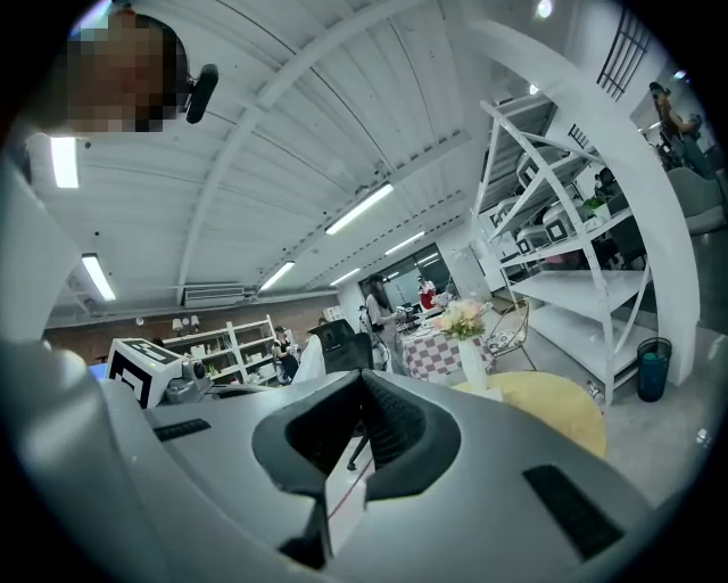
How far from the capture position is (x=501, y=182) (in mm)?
1418

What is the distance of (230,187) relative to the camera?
1485 mm

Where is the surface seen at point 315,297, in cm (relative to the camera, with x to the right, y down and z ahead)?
(-164.1, 36.6, 568.9)

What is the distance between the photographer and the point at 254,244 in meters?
2.624

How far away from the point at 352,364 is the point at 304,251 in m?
2.632

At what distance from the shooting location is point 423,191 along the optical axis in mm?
3053

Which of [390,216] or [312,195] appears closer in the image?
[312,195]

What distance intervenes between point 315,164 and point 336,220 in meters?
0.837

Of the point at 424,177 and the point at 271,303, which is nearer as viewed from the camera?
the point at 424,177

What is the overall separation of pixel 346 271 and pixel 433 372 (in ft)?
12.969

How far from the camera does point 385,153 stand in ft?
6.290

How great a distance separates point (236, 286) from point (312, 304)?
8.206 feet

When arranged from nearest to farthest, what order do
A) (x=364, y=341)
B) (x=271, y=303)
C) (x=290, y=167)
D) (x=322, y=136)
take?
(x=364, y=341) < (x=322, y=136) < (x=290, y=167) < (x=271, y=303)

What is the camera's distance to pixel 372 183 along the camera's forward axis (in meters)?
2.430

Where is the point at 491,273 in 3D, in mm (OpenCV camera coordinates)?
(3757, -385, 4365)

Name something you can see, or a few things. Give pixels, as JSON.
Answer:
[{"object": "white shelving", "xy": [587, 253]}]

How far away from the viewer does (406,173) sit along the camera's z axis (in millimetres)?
2226

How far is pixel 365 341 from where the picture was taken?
1.183m
